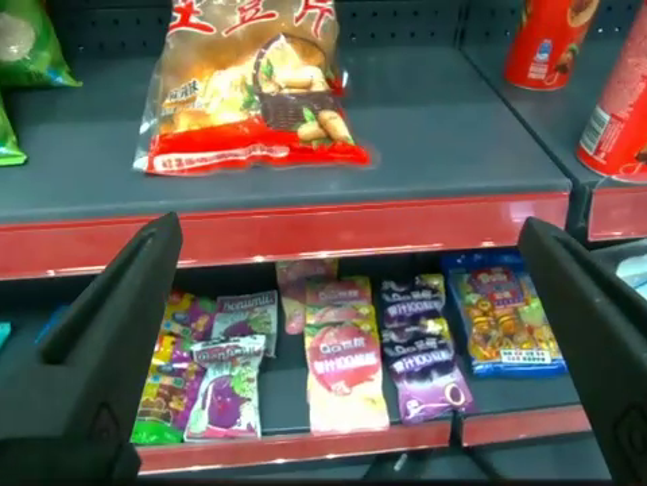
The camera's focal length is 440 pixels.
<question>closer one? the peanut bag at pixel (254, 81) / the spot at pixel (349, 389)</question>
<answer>peanut bag at pixel (254, 81)</answer>
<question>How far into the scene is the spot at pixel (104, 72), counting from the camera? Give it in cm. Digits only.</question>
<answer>48.7</answer>
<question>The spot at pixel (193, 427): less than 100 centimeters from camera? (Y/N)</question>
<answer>Y</answer>
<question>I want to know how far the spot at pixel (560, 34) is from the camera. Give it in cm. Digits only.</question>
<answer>42.4</answer>
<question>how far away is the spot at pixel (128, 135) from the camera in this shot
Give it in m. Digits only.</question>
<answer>0.390</answer>
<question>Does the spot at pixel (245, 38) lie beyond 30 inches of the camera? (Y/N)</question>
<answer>N</answer>
